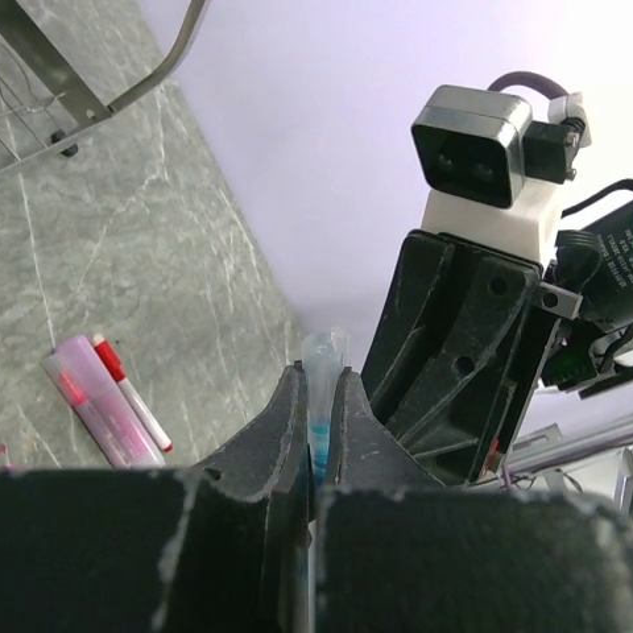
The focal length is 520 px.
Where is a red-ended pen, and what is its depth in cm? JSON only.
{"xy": [104, 350], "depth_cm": 39.6}
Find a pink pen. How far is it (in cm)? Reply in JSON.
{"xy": [83, 365], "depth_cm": 36.5}
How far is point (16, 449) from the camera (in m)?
0.312
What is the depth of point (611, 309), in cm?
25.5
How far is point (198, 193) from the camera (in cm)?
69.2
